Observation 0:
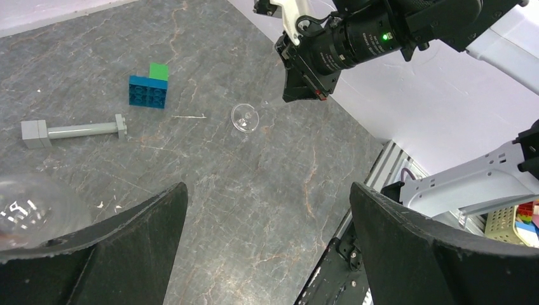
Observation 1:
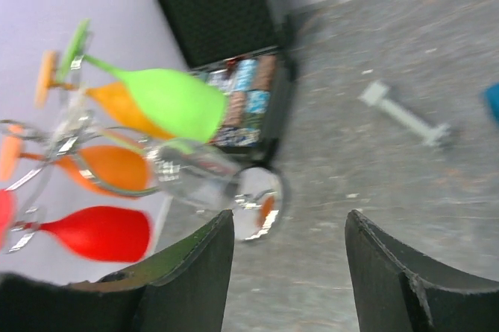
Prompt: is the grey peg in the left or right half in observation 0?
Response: Left

